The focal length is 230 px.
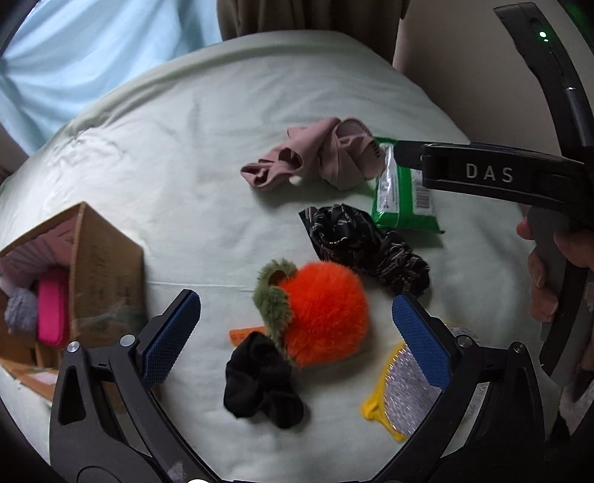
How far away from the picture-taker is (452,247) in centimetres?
19.5

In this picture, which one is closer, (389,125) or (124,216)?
(124,216)

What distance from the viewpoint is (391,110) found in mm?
295

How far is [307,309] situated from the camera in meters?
0.126

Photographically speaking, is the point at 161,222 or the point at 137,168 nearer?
the point at 161,222

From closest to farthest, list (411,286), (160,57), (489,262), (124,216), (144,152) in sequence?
(411,286), (489,262), (124,216), (144,152), (160,57)

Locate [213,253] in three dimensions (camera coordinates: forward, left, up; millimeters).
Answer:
(206, 79, -23)

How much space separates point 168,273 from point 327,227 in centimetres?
15.8

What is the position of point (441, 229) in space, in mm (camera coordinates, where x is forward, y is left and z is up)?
(206, -151, -1)

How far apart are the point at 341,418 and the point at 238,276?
0.504 ft

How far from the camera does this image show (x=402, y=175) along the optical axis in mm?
195

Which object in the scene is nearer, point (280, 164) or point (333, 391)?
point (333, 391)

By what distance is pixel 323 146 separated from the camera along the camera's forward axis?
8.08 inches

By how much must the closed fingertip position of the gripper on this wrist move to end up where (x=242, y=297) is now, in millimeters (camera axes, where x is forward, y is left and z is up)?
(56, 46, -24)

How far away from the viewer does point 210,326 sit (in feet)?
0.575

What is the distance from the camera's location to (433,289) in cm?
17.9

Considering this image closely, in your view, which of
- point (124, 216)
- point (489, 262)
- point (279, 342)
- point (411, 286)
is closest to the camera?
point (279, 342)

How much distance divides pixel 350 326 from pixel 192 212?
0.191 m

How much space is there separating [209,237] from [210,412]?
166 millimetres

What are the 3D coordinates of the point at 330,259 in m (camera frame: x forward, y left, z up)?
(0.185, -0.027, -0.025)

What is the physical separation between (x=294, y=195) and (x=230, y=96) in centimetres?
24.0

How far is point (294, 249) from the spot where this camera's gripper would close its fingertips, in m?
0.077

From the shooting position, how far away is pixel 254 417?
0.450 ft

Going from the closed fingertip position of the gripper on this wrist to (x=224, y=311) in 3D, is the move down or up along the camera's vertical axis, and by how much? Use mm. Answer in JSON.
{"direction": "down", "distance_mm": 36}

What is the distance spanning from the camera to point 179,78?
362mm

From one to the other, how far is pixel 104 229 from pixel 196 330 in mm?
122

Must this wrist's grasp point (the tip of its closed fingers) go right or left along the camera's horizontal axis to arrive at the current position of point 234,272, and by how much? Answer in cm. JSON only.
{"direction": "left", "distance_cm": 5.6}
